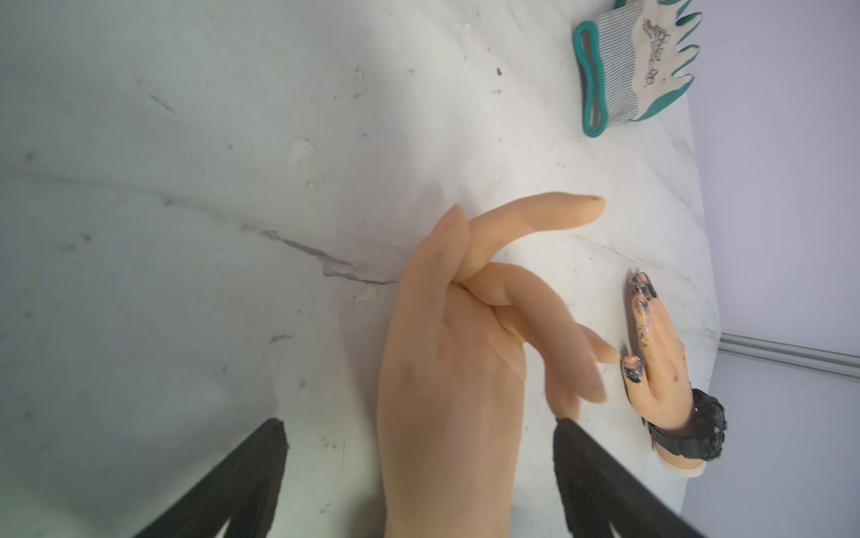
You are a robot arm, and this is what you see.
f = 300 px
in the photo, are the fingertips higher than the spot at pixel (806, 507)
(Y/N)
Y.
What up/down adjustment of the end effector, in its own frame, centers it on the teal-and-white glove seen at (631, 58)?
The up/down offset of the teal-and-white glove seen at (631, 58) from the tool axis, in gripper coordinates, is 11.6 cm up.
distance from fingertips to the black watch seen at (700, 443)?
The fingertips are 37.0 cm from the black watch seen at (700, 443).
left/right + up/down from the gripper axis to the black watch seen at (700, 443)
In gripper coordinates, pointing the fingers straight at the black watch seen at (700, 443) calls for a shift of 28.1 cm right and 20.0 cm down.
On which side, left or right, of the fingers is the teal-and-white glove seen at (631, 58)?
My answer: right.
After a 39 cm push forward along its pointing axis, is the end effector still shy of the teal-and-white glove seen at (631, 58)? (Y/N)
N
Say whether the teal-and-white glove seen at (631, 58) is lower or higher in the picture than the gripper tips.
The teal-and-white glove seen at (631, 58) is higher in the picture.
